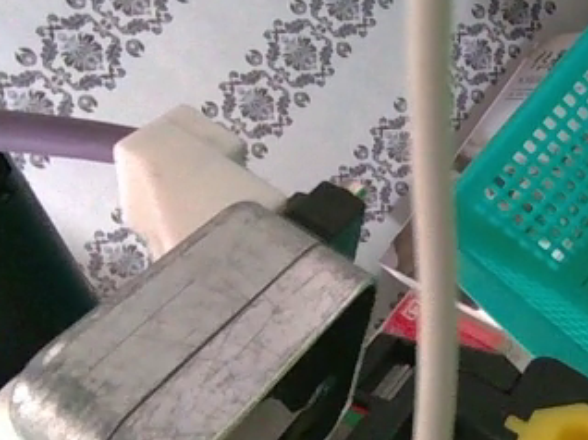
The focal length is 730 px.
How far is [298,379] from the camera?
0.346 ft

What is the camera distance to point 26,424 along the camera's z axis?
0.09 meters

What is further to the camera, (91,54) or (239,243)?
(91,54)

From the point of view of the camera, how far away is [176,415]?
0.288ft

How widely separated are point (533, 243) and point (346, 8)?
0.29m

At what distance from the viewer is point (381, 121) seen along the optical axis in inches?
27.27

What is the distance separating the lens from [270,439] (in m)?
0.11

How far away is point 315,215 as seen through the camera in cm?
10.8

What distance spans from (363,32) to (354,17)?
0.02 metres

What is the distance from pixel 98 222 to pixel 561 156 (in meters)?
0.39

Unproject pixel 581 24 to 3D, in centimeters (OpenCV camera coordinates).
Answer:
(29.8, -20.3, 71.8)

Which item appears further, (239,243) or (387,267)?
(387,267)

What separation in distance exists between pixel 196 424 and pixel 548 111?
44.0 centimetres

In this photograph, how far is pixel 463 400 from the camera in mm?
146

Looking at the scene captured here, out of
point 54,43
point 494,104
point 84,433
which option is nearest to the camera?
point 84,433

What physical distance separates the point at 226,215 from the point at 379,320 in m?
0.59

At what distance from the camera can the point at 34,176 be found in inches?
24.94

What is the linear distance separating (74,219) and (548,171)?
0.40m

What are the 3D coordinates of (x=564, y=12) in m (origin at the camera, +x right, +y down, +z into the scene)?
(0.276, -0.214, 0.710)

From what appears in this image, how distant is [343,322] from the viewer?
0.10 m

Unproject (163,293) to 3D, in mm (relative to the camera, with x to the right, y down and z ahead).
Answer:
(-16, 9, 97)

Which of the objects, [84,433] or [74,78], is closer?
[84,433]

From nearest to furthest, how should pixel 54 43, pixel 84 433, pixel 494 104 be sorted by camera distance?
pixel 84 433 → pixel 54 43 → pixel 494 104
